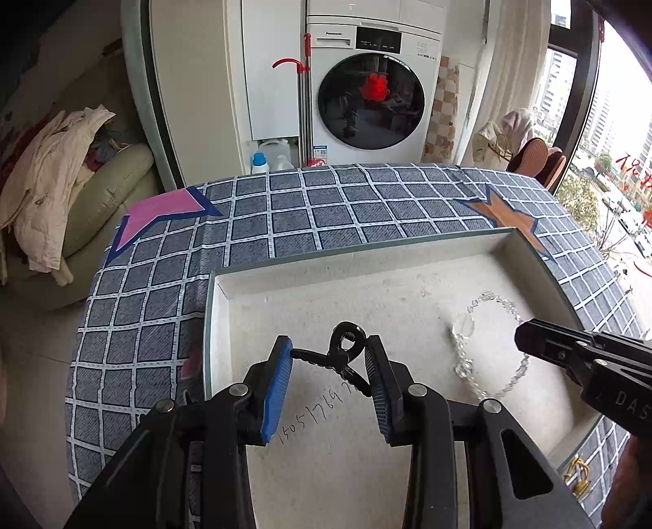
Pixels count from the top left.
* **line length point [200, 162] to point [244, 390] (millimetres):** 961
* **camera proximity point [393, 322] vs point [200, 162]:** point [393, 322]
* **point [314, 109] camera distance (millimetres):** 916
